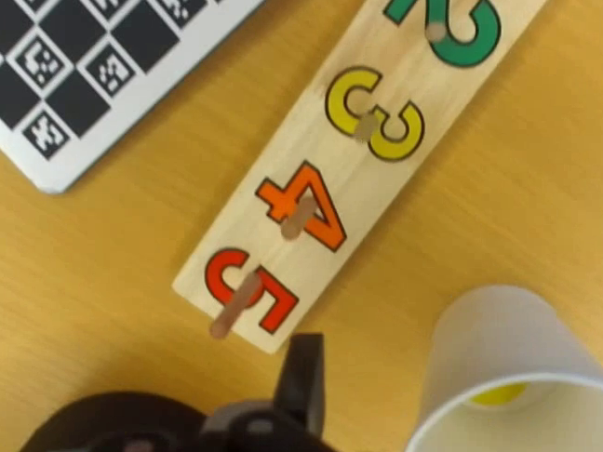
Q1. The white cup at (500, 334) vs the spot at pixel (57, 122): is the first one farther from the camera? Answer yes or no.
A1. no

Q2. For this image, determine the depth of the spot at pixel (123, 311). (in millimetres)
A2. approximately 322 mm

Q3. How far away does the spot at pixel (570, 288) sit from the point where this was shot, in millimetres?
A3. approximately 288 mm

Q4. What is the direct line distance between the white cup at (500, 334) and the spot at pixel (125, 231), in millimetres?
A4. approximately 172 mm

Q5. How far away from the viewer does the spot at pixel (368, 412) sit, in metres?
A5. approximately 0.319 m

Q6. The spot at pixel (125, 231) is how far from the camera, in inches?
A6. approximately 12.2 in

